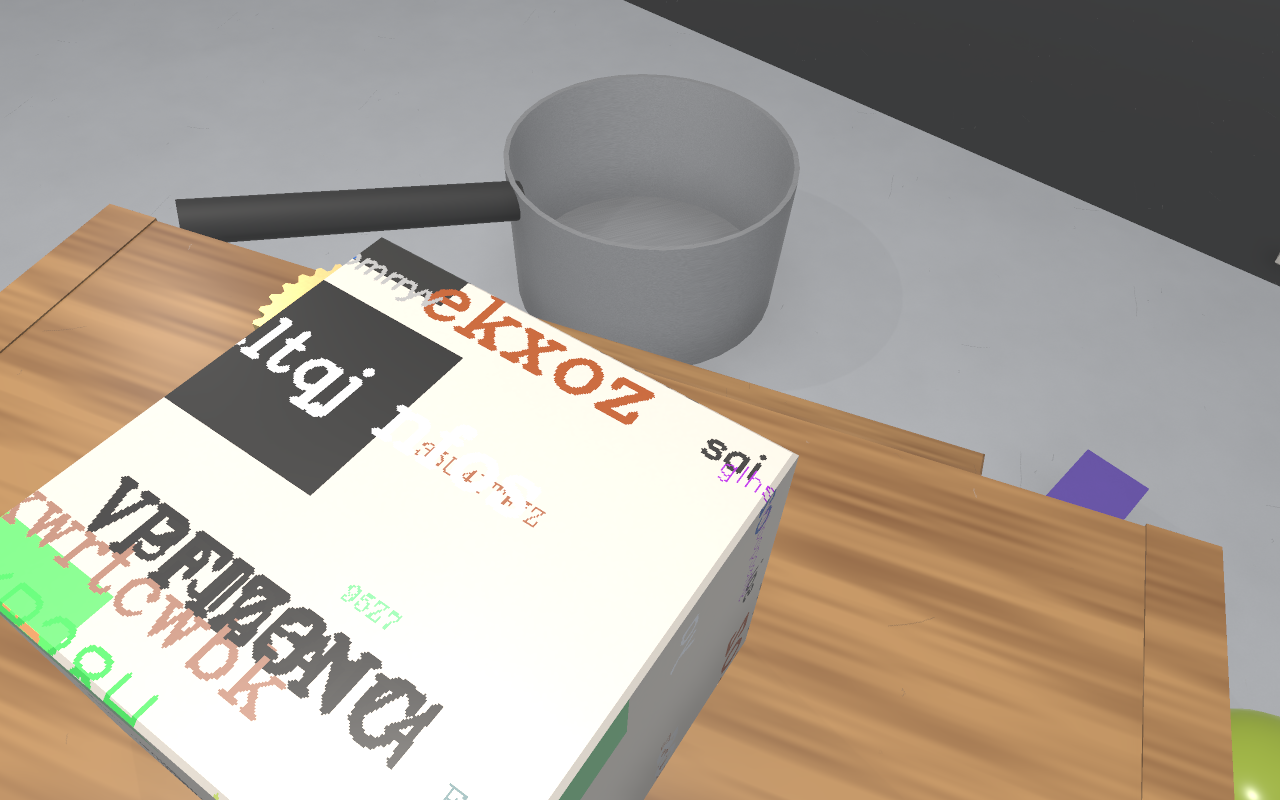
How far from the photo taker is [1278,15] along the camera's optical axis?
7.221 feet

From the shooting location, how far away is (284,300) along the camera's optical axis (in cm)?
20.3

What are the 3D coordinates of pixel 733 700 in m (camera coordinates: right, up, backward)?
(0.018, -0.057, -0.172)

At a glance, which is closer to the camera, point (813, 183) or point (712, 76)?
point (813, 183)

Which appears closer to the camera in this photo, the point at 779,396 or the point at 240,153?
the point at 779,396

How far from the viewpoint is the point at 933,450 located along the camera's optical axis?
37.6 centimetres

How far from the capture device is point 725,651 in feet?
0.531

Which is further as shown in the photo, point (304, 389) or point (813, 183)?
point (813, 183)

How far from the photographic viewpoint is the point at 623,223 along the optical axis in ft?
2.050

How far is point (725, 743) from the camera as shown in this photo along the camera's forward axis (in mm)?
167

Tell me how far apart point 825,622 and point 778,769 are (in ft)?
0.103

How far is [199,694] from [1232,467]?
56.1 cm

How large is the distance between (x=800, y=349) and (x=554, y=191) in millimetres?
195

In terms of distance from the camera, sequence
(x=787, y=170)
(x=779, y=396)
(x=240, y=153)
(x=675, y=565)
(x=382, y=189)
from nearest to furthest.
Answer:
(x=675, y=565), (x=779, y=396), (x=382, y=189), (x=787, y=170), (x=240, y=153)

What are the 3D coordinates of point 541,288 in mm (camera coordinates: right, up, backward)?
(-57, 65, -530)

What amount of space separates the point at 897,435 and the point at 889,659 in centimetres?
21.3

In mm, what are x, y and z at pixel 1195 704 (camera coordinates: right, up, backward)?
(107, -58, -175)

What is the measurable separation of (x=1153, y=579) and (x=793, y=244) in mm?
455

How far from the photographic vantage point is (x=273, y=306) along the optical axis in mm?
201

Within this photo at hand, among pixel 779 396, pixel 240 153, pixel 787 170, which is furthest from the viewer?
pixel 240 153

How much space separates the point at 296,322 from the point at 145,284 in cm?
12.1

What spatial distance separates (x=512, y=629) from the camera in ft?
0.369

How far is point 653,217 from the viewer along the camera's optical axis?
24.81 inches
